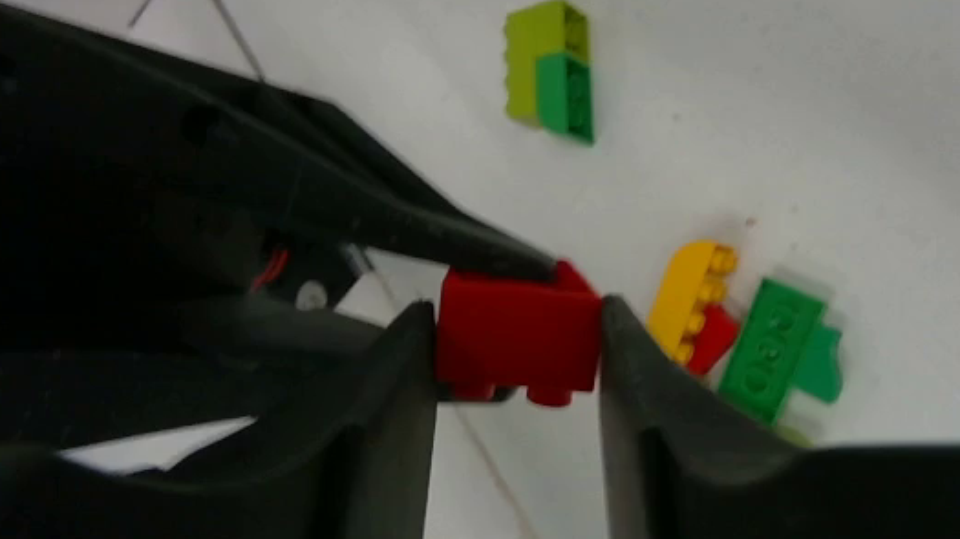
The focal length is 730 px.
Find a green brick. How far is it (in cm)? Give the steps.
Location: (562, 75)
Edges: (562, 53), (566, 133)
Apparent size = √((566 - 562)² + (133 - 53)²) = 80 px
True size ≈ 4.4 cm
Depth = focal length × true size / apparent size = 730 × 4.4 / 80 = 40.2 cm
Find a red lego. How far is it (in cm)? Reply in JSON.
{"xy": [509, 333], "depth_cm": 13.9}
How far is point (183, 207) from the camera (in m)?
0.159
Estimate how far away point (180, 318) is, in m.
0.140
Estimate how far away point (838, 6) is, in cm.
34.8
